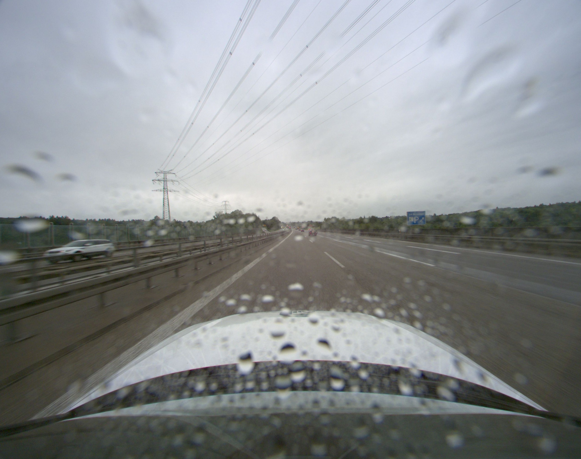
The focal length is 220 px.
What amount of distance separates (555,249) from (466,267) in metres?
9.08

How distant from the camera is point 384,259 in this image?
1094 cm

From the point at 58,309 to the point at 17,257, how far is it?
2563 cm

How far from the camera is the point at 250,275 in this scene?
7.57 m

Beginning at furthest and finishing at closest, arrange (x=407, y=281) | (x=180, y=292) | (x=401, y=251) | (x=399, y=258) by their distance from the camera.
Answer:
(x=401, y=251) > (x=399, y=258) > (x=407, y=281) > (x=180, y=292)

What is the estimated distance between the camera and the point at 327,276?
721cm

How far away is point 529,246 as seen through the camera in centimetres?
1431

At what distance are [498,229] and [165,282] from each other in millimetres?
21850

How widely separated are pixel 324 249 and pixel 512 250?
1180 cm

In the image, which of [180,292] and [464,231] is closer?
[180,292]

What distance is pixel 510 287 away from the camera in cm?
547

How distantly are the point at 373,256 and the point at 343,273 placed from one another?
5453 mm

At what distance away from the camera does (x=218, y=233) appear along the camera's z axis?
2772 inches

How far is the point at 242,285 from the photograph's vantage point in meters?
6.23

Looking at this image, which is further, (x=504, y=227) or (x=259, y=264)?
(x=504, y=227)

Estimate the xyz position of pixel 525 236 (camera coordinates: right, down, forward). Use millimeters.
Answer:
(15550, 575, 14632)

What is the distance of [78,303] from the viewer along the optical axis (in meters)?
3.55

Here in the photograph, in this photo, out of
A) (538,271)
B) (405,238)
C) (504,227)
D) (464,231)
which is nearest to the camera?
(538,271)

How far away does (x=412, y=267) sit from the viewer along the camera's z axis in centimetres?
862

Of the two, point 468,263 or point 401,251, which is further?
point 401,251

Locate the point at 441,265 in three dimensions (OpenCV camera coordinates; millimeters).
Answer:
(5908, 1499, 8751)

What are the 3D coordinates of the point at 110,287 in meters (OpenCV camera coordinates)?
(-3.47, 1.10, 4.09)

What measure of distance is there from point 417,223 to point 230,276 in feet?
90.4
